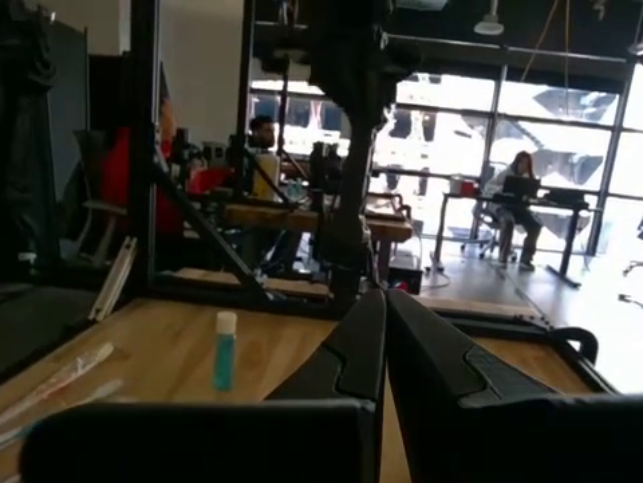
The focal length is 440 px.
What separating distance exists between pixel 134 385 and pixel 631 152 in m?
5.238

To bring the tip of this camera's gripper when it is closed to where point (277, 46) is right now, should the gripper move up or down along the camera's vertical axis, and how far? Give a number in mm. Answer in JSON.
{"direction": "up", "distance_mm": 211}

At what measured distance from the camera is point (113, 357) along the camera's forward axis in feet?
1.895

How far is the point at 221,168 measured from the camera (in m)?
1.964

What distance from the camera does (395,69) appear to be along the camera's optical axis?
49.1cm

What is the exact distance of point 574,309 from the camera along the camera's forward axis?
3347 millimetres

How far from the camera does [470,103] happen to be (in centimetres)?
447.4

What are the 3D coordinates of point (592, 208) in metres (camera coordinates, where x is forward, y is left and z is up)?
(4.170, -2.724, 0.329)

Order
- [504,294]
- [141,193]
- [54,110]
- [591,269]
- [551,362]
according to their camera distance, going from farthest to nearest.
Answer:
1. [591,269]
2. [504,294]
3. [54,110]
4. [141,193]
5. [551,362]

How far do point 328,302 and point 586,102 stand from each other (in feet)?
15.531

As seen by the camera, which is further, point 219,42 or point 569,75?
point 569,75

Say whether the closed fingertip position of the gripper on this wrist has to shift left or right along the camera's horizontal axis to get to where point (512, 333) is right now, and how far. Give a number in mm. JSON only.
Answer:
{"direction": "right", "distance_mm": 314}

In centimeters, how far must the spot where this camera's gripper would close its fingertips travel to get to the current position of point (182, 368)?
52.0

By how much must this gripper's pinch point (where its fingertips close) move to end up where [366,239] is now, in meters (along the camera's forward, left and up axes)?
(0.601, -0.056, 0.021)

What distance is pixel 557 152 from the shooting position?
4.429m

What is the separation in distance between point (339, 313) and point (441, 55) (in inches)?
172.59

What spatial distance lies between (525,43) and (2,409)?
16.358ft

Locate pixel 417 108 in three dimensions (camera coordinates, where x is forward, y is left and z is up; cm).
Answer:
(457.2, -102.7, 142.1)

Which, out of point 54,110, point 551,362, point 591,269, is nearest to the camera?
point 551,362

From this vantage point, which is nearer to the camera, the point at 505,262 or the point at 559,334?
the point at 559,334

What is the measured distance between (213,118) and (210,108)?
93 millimetres

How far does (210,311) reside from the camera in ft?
2.458

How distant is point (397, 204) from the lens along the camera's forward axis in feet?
7.078

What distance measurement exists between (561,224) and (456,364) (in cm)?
486.8

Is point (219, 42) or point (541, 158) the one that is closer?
point (219, 42)

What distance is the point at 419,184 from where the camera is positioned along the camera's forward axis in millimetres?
4559

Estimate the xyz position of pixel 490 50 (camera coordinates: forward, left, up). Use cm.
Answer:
(434.1, -175.0, 196.7)
